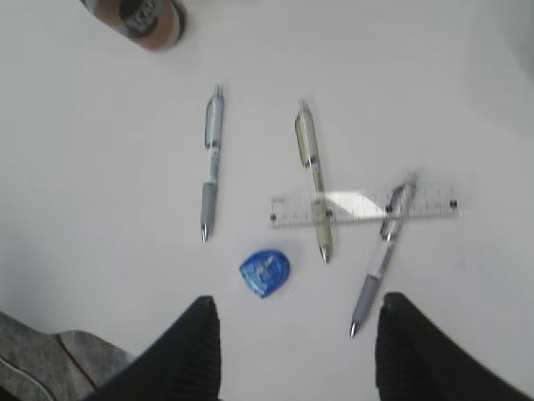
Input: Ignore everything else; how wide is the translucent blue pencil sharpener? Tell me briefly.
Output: It's about 4.1 cm across.
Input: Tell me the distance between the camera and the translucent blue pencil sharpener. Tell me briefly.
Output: Depth: 40.3 cm.
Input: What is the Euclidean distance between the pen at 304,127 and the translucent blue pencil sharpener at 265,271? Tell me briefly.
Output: Around 13.0 cm, point to point.
